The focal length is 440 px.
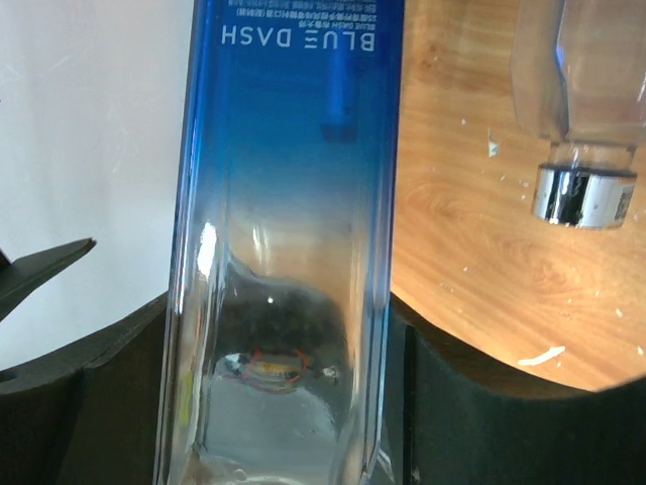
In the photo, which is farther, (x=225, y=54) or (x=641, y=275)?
(x=641, y=275)

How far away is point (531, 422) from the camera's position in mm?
49

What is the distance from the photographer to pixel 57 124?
0.576m

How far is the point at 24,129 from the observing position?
1.821ft

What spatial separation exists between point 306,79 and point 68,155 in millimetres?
607

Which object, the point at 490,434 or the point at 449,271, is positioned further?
the point at 449,271

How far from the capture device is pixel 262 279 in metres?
0.116

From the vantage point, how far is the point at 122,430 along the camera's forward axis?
3.53 inches

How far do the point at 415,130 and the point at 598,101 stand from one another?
0.191 metres

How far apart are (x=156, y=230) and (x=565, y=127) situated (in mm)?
693

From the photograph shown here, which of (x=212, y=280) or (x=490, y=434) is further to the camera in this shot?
(x=212, y=280)

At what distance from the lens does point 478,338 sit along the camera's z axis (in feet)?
1.046

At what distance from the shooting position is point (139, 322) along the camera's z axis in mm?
105

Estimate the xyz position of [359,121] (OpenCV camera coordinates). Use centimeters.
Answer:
(1.0, -3.3, 11.9)

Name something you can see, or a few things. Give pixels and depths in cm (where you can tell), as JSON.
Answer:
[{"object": "silver cap", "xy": [582, 196], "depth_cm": 17.2}, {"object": "blue-to-clear wine bottle", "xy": [291, 152]}]

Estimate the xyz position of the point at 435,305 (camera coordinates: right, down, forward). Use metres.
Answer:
(0.087, 0.049, 0.345)

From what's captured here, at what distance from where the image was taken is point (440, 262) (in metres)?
0.335

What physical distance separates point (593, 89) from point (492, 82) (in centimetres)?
14.3
